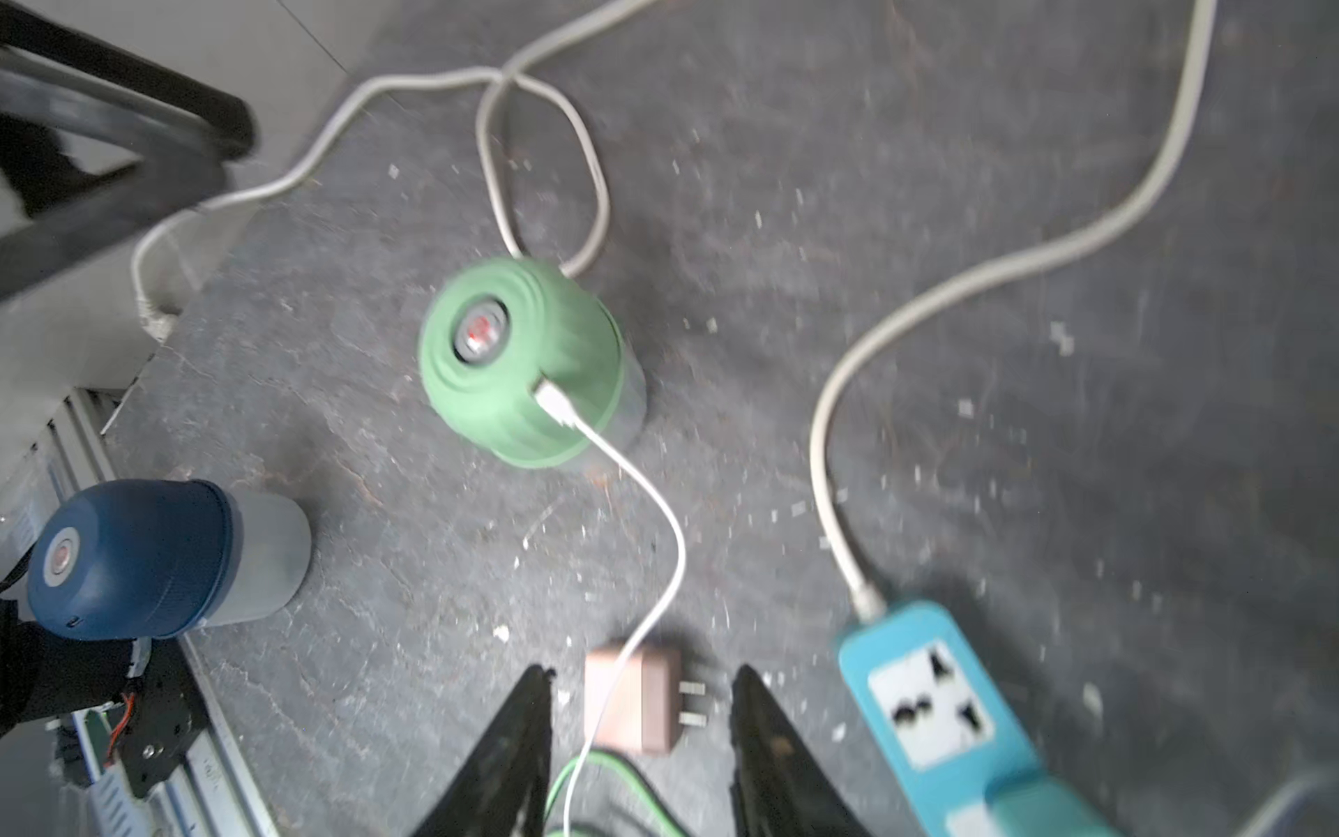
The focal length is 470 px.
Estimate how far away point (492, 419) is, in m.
0.188
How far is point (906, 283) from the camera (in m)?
0.254
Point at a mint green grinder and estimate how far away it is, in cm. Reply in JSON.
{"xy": [513, 326], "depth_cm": 19.4}
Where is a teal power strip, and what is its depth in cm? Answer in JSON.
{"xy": [950, 736], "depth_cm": 18.3}
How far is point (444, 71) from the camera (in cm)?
42.1
